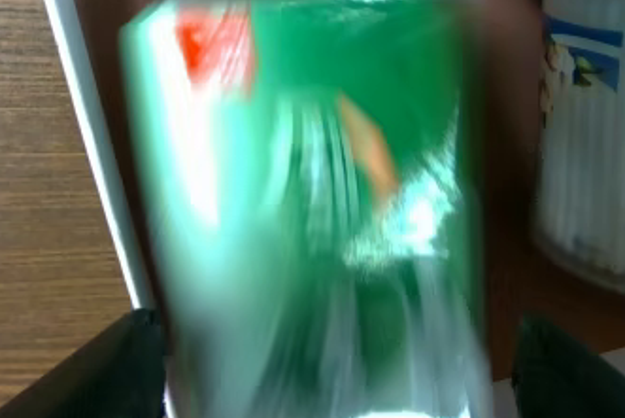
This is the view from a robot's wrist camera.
the green soap carton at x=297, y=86 offset from gripper (L/R) (millimetres; count left as positive) = 6
end effector advance needed to reach the green soap carton (millimetres) = 16
vertical fingertip jog to the green soap carton in wrist frame (millimetres; use signs: + is up) = 36
